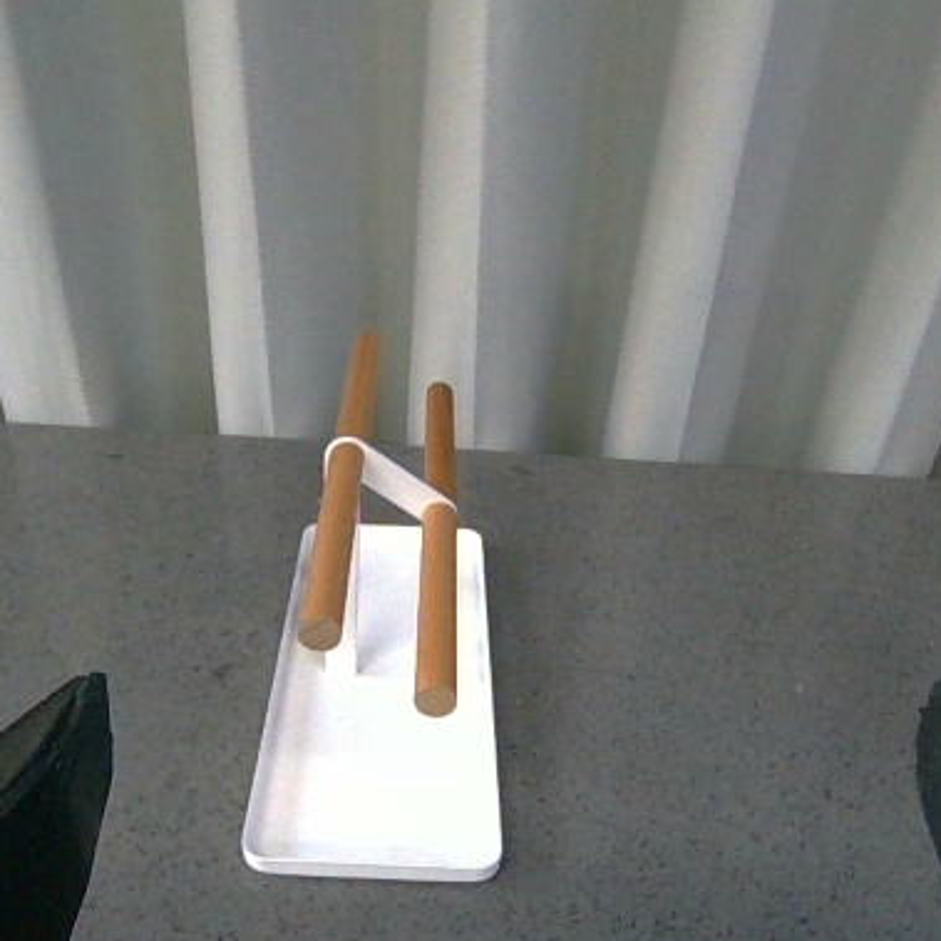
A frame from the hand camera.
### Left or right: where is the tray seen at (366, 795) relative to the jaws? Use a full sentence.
With respect to the fingers, the tray seen at (366, 795) is located on the left.

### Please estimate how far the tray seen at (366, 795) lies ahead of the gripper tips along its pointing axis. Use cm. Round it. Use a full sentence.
For the fingertips to be even with the tray seen at (366, 795), the arm must advance 23 centimetres.

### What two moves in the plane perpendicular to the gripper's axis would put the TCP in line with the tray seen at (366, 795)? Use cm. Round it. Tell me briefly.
It's 3 centimetres to the left and 25 centimetres down.

